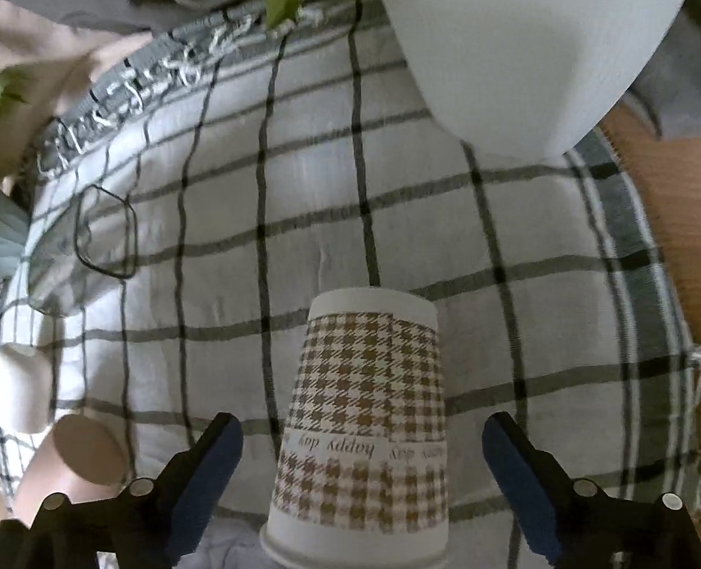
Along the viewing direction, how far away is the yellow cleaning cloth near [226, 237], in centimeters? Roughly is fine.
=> Not visible
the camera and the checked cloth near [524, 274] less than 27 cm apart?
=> Yes
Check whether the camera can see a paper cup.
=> Yes
